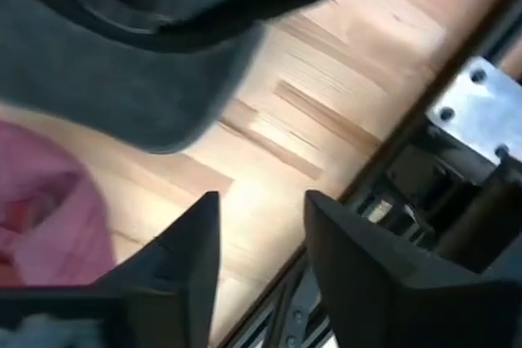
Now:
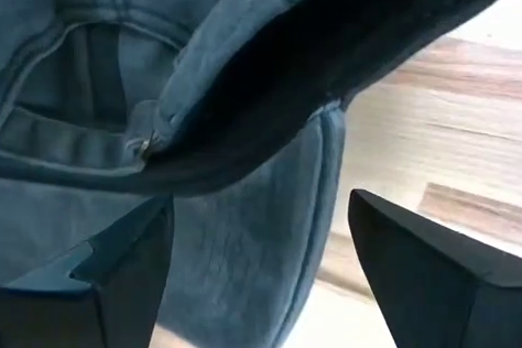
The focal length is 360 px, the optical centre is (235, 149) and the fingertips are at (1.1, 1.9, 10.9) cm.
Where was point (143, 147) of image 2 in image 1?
[160, 21]
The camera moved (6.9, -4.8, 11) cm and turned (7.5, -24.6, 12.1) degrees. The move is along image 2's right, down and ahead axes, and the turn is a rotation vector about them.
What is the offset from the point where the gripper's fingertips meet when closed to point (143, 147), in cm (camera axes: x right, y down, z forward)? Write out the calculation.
Same point in image 1: (160, 21)
Lens distortion: small
Without the rotation = (160, 21) rotated by (-7.5, 24.6, -12.1) degrees = (296, 75)
Shift in x = 296 − 143 = 153 px
Pixels from centre = 296 − 235 = 61 px
Depth = (focal length × move right − pixels from centre × move ahead) ÷ shift = (360 × 6.9 − 61 × 11) ÷ 153 = (2484 − 671) ÷ 153 = 1813 ÷ 153 = 11.8 cm
Right of the camera = (x − centre x) × depth ÷ focal length = (143 − 235) × 11.8 ÷ 360 = -3.0 cm
Down from the camera = (y − centre y) × depth ÷ focal length = (147 − 149) × 11.8 ÷ 360 = -0.1 cm
From the fingertips = (right, down, depth) − fingertips = (-3.0, -0.1, 11.8) − (1.1, 1.9, 10.9) = (-4.1, -2.0, 0.9) cm
Between the fingers? maybe
